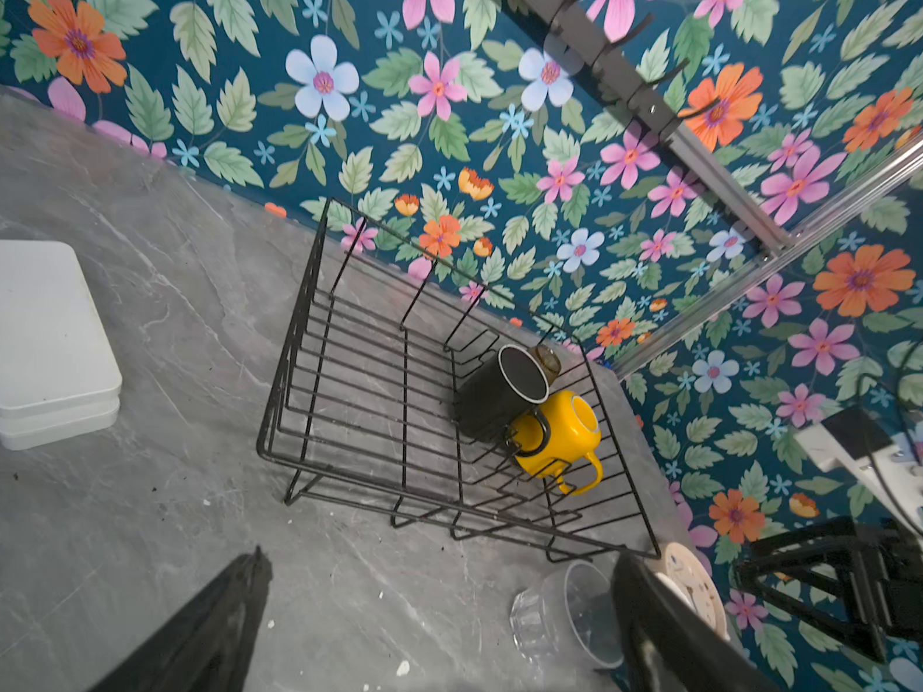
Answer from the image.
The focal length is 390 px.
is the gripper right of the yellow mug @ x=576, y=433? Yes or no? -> No
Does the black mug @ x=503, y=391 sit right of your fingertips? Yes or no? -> Yes
